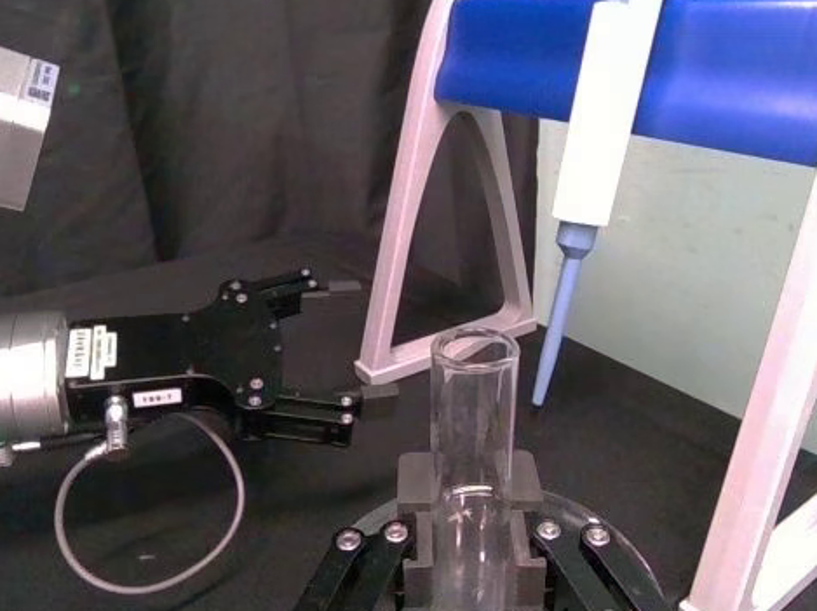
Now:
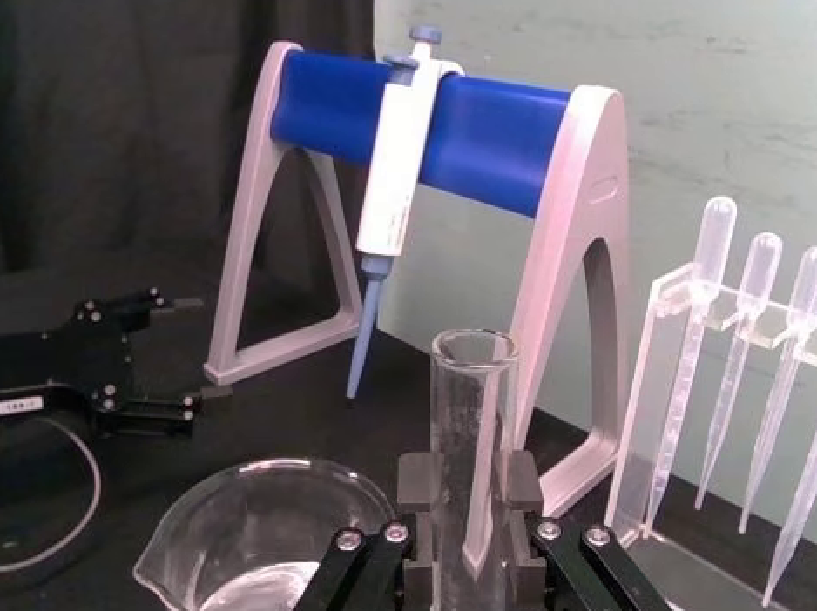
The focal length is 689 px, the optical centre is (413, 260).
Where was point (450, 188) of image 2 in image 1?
[676, 137]
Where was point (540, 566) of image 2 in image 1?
on the gripper
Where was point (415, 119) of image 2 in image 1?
[633, 46]
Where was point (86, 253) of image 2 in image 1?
[233, 245]
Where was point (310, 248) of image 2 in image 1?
[461, 243]
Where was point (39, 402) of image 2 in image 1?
[177, 395]
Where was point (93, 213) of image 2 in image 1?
[240, 203]
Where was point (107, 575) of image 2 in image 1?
[250, 602]
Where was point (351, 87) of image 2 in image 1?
[534, 27]
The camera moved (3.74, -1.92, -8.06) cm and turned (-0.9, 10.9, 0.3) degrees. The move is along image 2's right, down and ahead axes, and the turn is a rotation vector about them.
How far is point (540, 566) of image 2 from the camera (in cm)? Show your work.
Match in image 1: it moves with the camera, so can't triangulate
Depth by eye ≈ 13.0 cm
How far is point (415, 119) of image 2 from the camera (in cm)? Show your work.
Match in image 1: (633, 46)
Lens distortion: small
With the camera's turn undone = (633, 46) rotated by (0.9, -10.9, -0.3) degrees = (495, 42)
Disparity in x = 495 - 415 = 80 px
Pixels from centre = 495 - 413 = 82 px
Depth = (focal length * move right - pixels from centre * move ahead) / disparity = (689 * 3.74 - 82 * (-8.06)) / 80 = (2576.86 - (-660.92)) / 80 = 3237.78 / 80 = 40.5 cm
